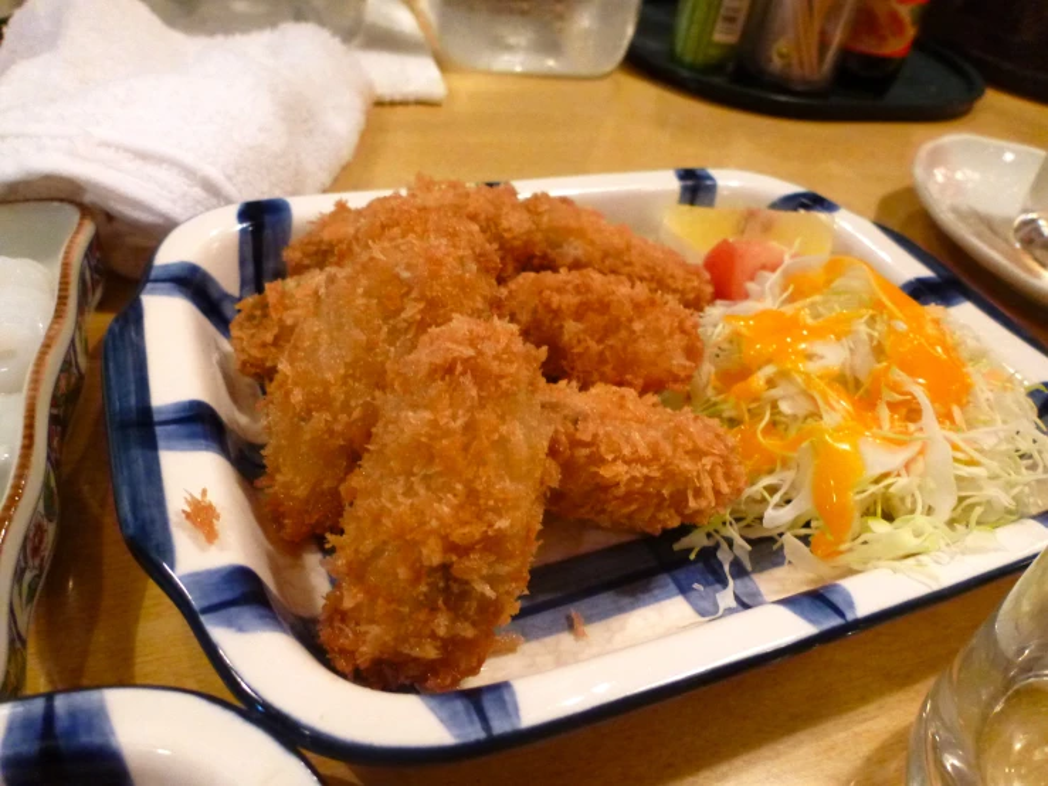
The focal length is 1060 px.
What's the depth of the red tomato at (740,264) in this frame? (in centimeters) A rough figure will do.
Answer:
Estimated at 28 centimeters.
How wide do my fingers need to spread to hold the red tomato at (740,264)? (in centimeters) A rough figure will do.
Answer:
Something like 2 centimeters.
